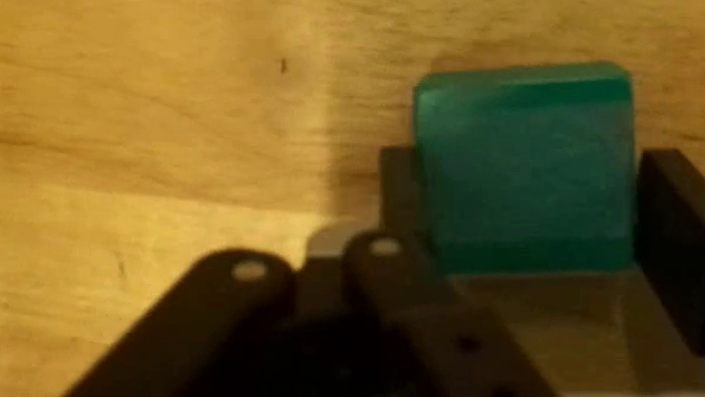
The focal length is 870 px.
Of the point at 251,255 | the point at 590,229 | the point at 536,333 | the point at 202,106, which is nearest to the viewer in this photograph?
the point at 251,255

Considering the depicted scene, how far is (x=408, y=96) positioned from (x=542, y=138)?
4.7 cm

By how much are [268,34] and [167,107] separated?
0.031m

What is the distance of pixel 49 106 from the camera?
0.710 ft

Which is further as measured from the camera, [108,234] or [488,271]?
[108,234]

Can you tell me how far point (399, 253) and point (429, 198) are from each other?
1.71 inches

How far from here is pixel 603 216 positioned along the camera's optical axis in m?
0.162

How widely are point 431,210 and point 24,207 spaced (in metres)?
0.114

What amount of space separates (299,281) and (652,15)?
4.26 inches

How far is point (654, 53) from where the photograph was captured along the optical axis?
18.6 cm

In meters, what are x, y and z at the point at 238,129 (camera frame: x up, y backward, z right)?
(0.016, -0.208, -0.027)

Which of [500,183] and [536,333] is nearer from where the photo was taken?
[500,183]

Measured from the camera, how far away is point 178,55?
0.207 metres

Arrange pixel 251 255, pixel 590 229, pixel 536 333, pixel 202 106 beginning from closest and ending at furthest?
pixel 251 255 → pixel 590 229 → pixel 536 333 → pixel 202 106

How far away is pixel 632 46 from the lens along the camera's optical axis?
0.187m

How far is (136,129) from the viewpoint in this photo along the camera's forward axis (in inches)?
8.39

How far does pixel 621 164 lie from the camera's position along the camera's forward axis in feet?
0.525

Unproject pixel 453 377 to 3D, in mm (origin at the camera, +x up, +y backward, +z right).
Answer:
(-18, -90, 10)

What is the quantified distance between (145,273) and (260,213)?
3.4cm

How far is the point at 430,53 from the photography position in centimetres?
19.7

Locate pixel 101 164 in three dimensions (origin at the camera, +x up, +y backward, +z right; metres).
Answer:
(0.009, -0.217, -0.062)

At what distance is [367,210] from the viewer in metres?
0.206
